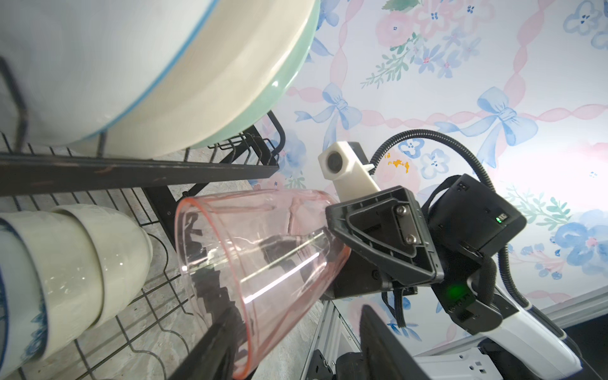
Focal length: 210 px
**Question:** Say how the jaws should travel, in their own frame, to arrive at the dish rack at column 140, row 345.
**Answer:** 19.6 cm left, 18.7 cm down, 10.0 cm forward

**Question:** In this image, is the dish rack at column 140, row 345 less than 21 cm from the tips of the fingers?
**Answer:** No

